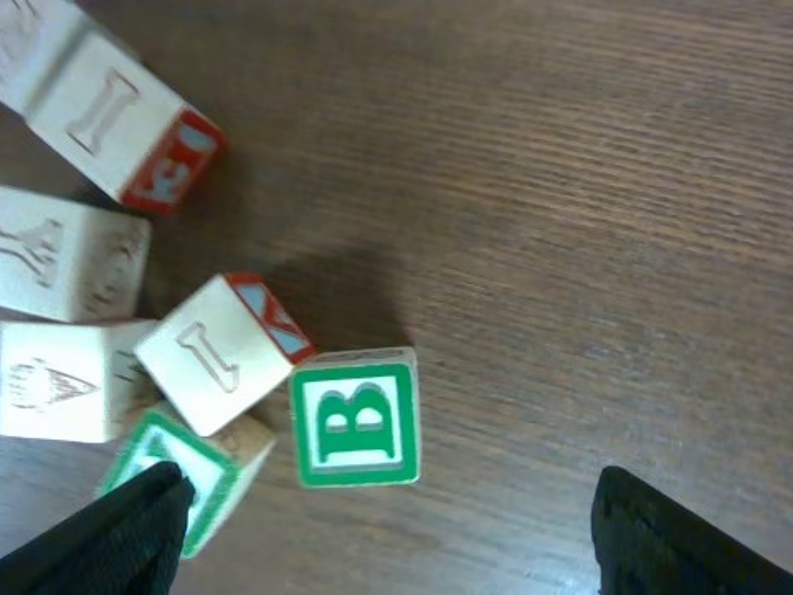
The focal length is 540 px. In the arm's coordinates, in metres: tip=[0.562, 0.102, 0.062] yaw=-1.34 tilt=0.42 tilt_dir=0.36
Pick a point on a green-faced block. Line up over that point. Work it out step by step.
Green-faced block: pixel (352, 387)
Where the gripper would land: (395, 438)
Offset right in the picture ~ -0.010 m
Offset up in the picture ~ 0.013 m
Picture right, in the arm's axes = (cos(yaw), sin(yaw)) = (cos(-1.34), sin(-1.34)) = (0.229, -0.973)
Picture up, in the arm's axes = (-sin(yaw), cos(yaw)) = (0.973, 0.229)
Move = offset right * picture right + offset up * picture up = -0.010 * (0.229, -0.973) + 0.013 * (0.973, 0.229) = (0.010, 0.013) m
New position = tip + move = (0.562, 0.102) + (0.010, 0.013) = (0.572, 0.115) m
Length of the move = sqrt(0.010**2 + 0.013**2) = 0.016 m
Lined up to begin with (within 0.02 m)? 0.016 < 0.02, so yes
